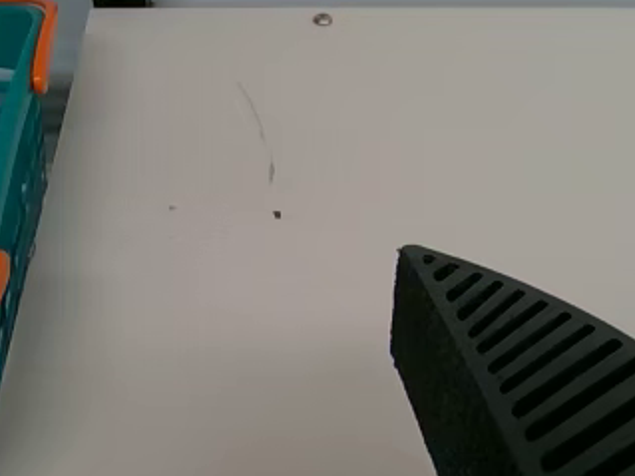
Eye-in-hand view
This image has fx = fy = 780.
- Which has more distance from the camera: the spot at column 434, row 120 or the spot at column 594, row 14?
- The spot at column 594, row 14
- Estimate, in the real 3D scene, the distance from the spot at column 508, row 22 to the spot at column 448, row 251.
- 23.5 cm
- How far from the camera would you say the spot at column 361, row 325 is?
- 37.9 cm
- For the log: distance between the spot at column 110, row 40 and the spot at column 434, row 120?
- 22.7 cm
